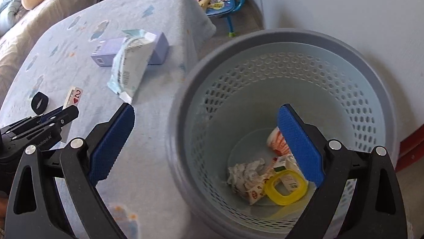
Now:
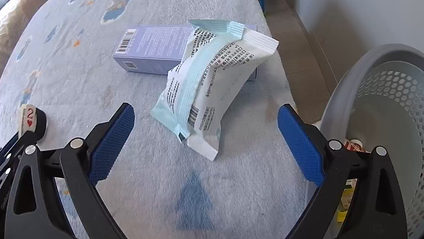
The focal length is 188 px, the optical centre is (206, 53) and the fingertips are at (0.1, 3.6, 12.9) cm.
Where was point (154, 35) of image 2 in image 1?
[112, 42]
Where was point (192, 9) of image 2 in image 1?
[141, 28]
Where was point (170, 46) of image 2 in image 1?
[118, 47]
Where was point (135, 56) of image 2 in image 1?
[101, 54]
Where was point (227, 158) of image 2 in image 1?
[138, 104]
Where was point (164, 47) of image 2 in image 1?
[115, 48]
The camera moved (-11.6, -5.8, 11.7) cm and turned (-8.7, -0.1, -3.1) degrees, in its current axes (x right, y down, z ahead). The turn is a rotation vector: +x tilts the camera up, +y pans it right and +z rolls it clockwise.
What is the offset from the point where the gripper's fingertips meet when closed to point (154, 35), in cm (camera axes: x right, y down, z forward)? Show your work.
Same point in image 1: (112, 42)
Lens distortion: too large to triangulate
Depth by eye ≈ 19.2 cm
Right of the camera ≈ -5.5 cm
Down from the camera ≈ -1.9 cm
From the fingertips = (right, down, depth) - fingertips = (-5.5, -1.9, 19.2) - (0.1, 3.6, 12.9) = (-5.6, -5.5, 6.3) cm
Between the fingers? no
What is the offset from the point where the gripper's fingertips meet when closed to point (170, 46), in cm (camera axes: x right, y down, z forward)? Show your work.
Same point in image 1: (118, 47)
Lens distortion: too large to triangulate
Depth by eye ≈ 17.8 cm
Right of the camera = (x - centre x) × depth / focal length = (170 - 206) × 17.8 / 188 = -3.4 cm
Down from the camera = (y - centre y) × depth / focal length = (46 - 53) × 17.8 / 188 = -0.7 cm
From the fingertips = (right, down, depth) - fingertips = (-3.4, -0.7, 17.8) - (0.1, 3.6, 12.9) = (-3.5, -4.3, 4.9) cm
Between the fingers? no
